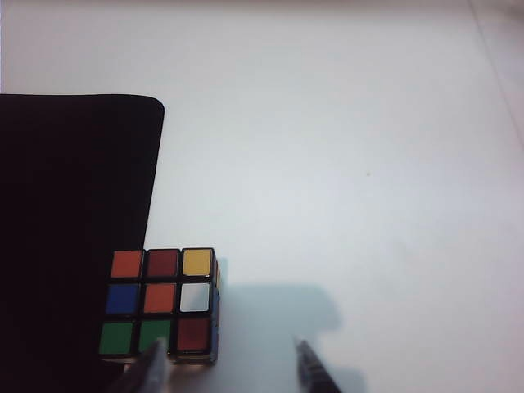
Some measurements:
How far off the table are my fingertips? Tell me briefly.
The tips are 163 millimeters up.
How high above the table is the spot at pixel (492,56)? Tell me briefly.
It's 0 millimeters up.
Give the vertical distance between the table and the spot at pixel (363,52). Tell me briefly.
It's 0 millimeters up.
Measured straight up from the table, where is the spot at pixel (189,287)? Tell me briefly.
It's 58 millimeters up.
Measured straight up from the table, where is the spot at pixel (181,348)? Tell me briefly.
It's 58 millimeters up.
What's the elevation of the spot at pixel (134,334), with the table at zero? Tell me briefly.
It's 58 millimeters up.
